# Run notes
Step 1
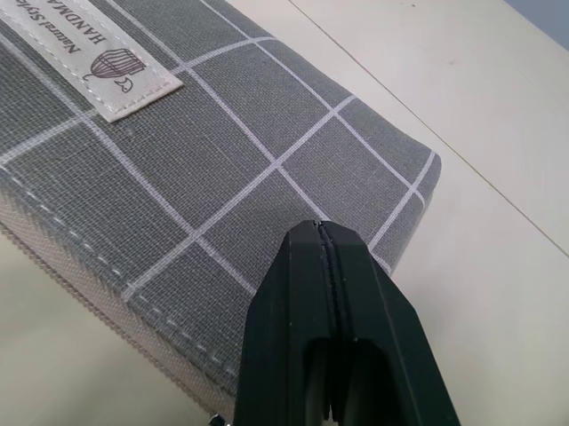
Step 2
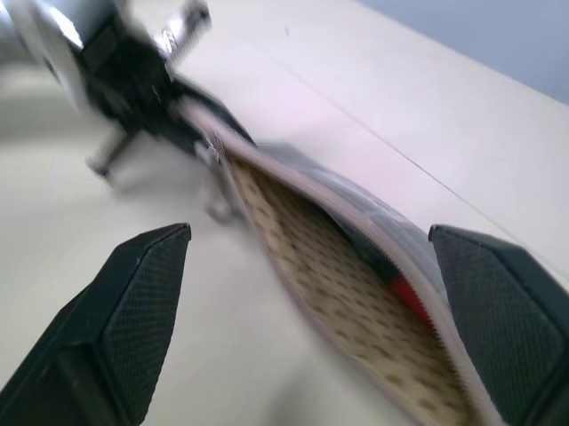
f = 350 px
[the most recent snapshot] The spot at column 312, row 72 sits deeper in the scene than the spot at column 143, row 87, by 26.8 cm.
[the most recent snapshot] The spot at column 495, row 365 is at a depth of 7.1 cm.
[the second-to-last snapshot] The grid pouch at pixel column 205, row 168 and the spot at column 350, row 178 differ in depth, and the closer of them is the grid pouch at pixel column 205, row 168.
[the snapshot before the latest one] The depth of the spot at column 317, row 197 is 11.5 cm.
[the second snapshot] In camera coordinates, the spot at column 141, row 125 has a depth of 20.5 cm.
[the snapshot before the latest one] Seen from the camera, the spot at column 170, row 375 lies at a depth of 8.0 cm.
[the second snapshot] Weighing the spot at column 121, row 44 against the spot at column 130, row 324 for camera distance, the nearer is the spot at column 130, row 324.
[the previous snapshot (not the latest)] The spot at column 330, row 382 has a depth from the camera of 6.1 cm.
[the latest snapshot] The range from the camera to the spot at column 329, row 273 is 18.4 cm.
